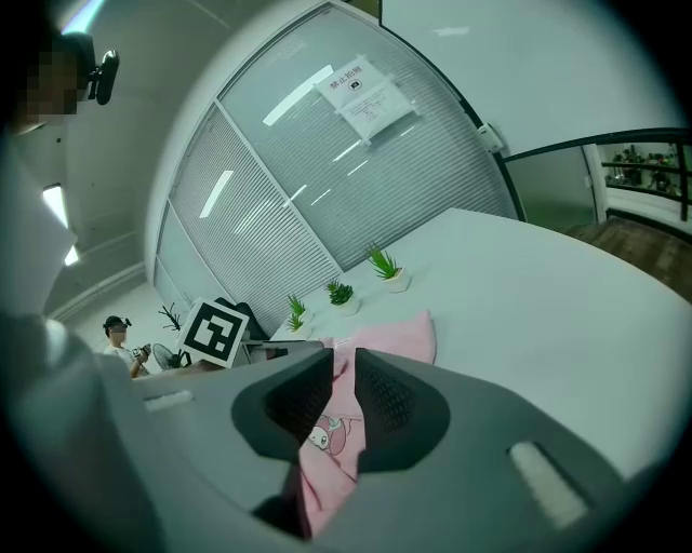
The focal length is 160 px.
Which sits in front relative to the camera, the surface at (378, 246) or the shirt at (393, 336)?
the shirt at (393, 336)

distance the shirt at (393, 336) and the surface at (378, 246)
around 27.5 inches

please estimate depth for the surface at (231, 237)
around 43.3 inches

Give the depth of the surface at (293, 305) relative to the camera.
around 23.5 inches

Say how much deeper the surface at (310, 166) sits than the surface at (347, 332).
around 16.8 inches

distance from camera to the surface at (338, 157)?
around 29.9 inches

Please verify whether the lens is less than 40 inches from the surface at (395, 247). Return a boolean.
true

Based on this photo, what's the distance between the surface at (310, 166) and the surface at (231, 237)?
around 31.9 inches

